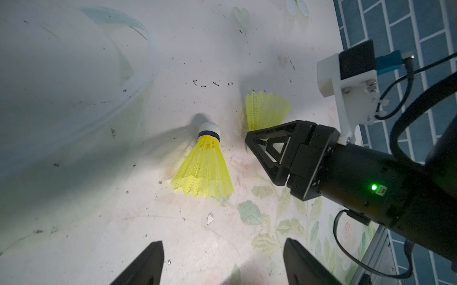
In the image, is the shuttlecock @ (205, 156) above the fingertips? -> yes
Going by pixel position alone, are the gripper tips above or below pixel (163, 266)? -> above
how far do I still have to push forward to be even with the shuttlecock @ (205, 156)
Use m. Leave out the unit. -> 0.079
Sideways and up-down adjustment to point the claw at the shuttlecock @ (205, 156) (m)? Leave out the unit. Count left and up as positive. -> (0.018, 0.011)
